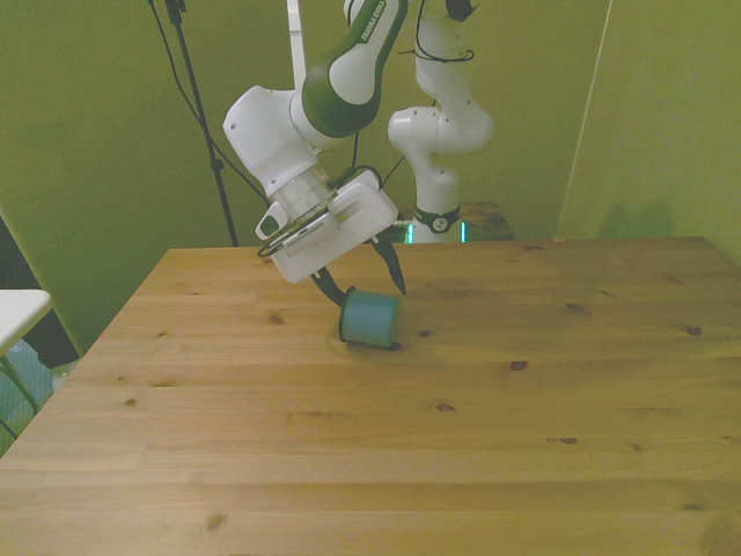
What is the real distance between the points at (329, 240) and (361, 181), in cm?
9.9
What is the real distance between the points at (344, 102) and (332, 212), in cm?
15.1
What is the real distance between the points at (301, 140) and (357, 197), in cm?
11.2
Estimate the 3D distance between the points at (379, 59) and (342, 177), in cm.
15.8
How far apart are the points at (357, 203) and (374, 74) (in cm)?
16.5
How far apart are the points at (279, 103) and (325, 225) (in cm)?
17.7
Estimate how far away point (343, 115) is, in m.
0.558
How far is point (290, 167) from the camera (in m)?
0.604
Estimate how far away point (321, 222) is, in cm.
64.8
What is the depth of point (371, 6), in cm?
60.1
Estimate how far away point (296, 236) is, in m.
0.664
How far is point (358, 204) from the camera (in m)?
0.625
